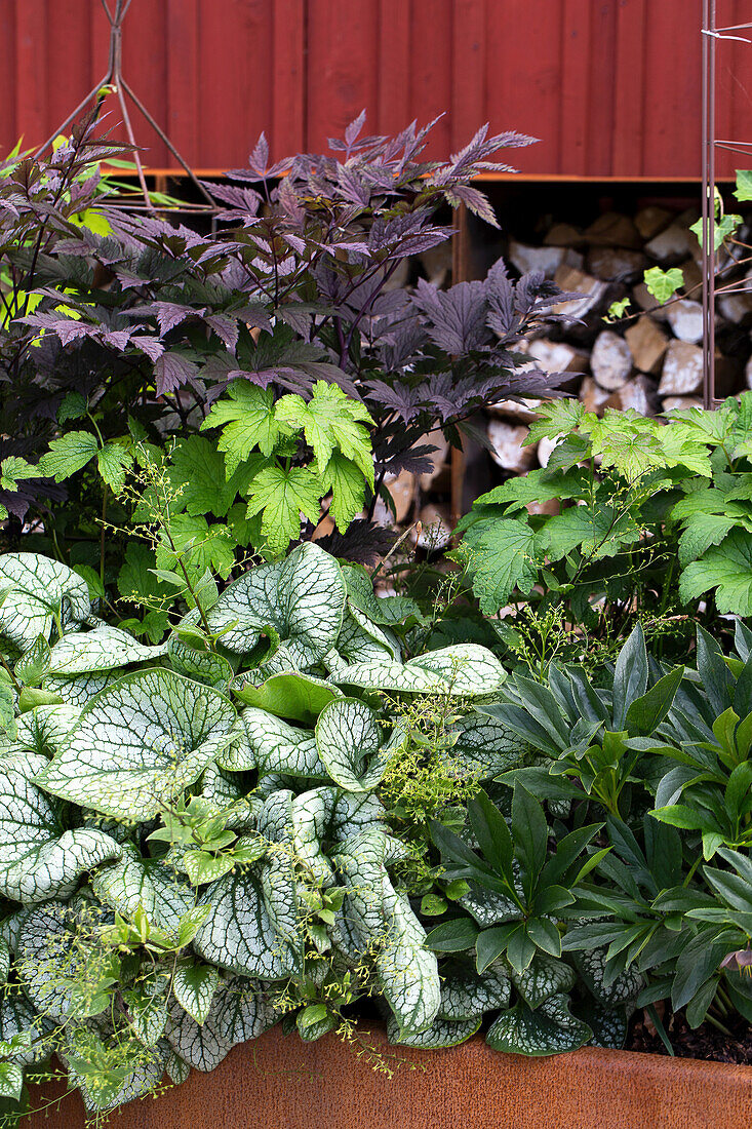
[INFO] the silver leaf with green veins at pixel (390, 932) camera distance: 80.4 cm
